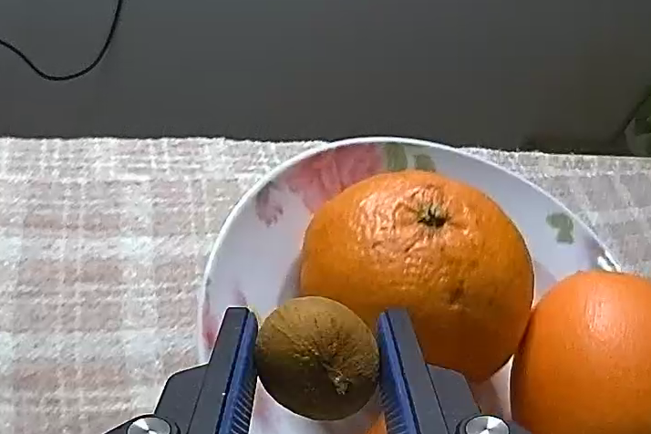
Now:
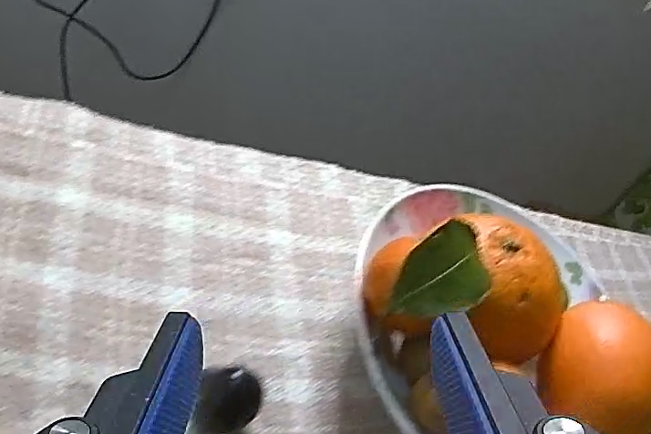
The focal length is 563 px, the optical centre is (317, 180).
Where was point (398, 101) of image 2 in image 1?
[354, 50]
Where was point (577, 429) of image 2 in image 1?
on the gripper
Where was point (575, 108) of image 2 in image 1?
[559, 25]
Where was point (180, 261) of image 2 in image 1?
[3, 299]
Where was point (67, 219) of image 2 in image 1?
out of view
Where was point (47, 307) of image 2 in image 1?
out of view
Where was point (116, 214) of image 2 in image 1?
out of view
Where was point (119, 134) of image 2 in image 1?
out of view
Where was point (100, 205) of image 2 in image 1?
out of view
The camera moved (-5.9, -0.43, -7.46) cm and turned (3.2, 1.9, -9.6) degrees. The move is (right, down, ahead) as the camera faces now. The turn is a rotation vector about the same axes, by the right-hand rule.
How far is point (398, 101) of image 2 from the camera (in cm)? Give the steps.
In image 1: (354, 50)
Lens distortion: small
Without the rotation = (354, 50) rotated by (-3.2, -1.9, 9.6) degrees = (353, 89)
Shift in x = 353 - 398 = -45 px
Pixels from centre = 353 - 317 = 36 px
Depth = (focal length × move right - pixels from centre × move ahead) / shift = (563 × (-5.9) - 36 × (-7.46)) / (-45) = (-3321.7 - (-268.56)) / (-45) = -3053.14 / (-45) = 67.8 cm
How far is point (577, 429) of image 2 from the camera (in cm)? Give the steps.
In image 1: it moves with the camera, so can't triangulate
Depth ≈ 7.6 cm
